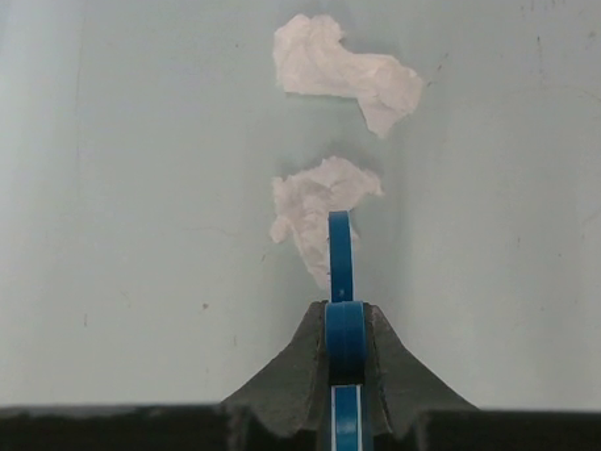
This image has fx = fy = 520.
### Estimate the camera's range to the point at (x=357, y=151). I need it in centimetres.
38.0 centimetres.

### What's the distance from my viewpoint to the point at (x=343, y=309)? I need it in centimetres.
13.0 centimetres.

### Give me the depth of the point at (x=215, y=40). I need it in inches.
17.8 inches.

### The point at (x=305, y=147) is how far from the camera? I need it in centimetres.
39.5 centimetres.

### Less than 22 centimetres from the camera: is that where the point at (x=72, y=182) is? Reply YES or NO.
NO.

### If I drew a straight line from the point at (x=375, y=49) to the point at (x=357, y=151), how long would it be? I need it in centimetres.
8.5 centimetres.

